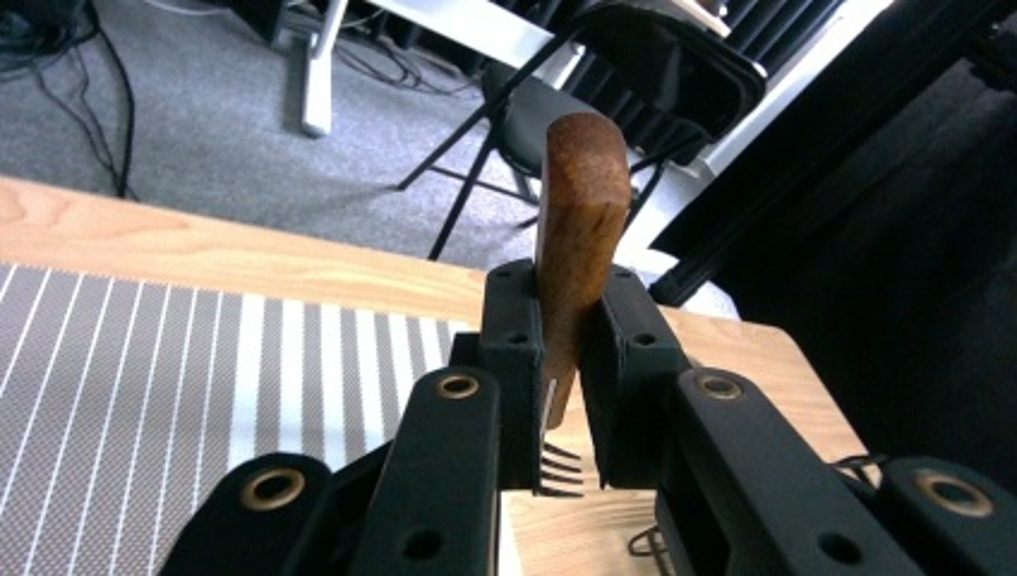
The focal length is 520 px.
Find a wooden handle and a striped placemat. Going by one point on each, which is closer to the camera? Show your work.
Wooden handle: pixel (588, 188), depth: about 7.8 cm
Striped placemat: pixel (166, 380), depth: about 25.6 cm
Compare the depths: 7.8 < 25.6
Closer to the camera: wooden handle
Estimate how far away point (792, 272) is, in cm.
154.4
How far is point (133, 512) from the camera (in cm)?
21.7
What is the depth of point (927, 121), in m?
1.312
